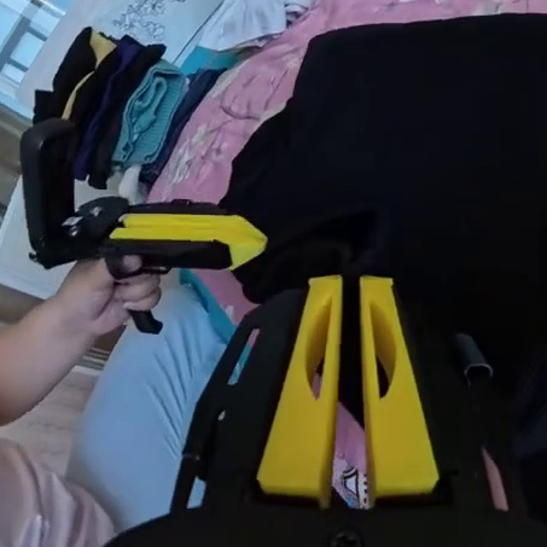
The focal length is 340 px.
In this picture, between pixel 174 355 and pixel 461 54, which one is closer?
pixel 461 54

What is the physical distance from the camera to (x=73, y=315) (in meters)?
0.27

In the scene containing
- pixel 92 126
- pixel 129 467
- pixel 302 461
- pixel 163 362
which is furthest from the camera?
pixel 92 126

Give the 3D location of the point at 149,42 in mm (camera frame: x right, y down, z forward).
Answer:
(-477, -796, 1017)

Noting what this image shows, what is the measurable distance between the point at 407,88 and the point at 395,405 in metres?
0.25

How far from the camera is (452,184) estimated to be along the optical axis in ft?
0.60

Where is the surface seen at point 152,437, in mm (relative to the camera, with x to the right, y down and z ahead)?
(-157, 199, 385)

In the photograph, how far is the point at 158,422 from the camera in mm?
400

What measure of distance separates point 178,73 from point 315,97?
51.2 centimetres

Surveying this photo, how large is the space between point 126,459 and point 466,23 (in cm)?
55.7

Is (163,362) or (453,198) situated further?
(163,362)

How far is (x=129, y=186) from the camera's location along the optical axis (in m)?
0.76

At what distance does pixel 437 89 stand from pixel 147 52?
700mm

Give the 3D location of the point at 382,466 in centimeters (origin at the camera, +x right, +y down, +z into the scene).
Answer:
(2.0, 3.8, 5.7)

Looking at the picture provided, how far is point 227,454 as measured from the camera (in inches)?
2.55

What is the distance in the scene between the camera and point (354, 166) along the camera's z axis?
251mm

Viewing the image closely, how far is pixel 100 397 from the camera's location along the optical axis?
0.42 m

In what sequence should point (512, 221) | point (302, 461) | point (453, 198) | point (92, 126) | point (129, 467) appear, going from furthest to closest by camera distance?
point (92, 126)
point (129, 467)
point (453, 198)
point (512, 221)
point (302, 461)

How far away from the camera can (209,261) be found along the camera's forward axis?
0.723 ft

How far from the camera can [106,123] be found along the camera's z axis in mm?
688

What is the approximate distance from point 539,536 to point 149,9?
1433 mm

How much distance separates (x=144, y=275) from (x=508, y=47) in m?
0.32

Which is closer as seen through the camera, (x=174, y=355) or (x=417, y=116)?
(x=417, y=116)
